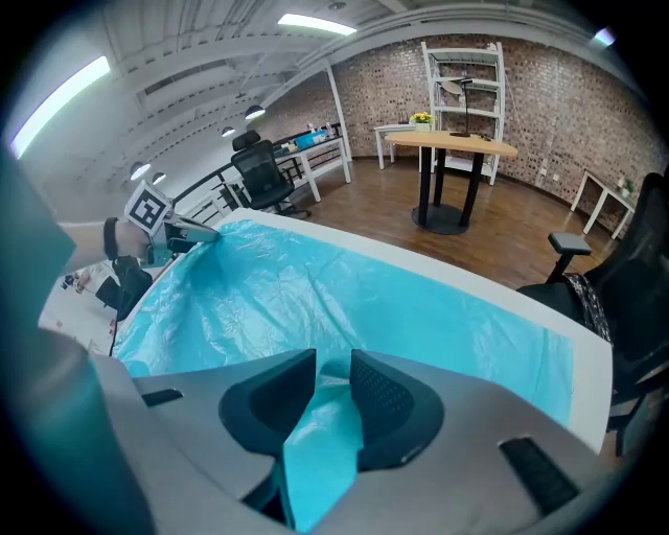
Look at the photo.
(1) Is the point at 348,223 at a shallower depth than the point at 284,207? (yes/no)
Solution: Yes.
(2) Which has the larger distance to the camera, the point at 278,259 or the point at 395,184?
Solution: The point at 395,184.
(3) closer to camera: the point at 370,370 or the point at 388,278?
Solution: The point at 370,370.
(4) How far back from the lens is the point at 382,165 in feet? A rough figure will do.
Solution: 8 feet.
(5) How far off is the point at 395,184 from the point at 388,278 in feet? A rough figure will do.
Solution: 8 feet.
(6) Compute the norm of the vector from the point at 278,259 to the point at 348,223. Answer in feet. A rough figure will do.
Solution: 5 feet.
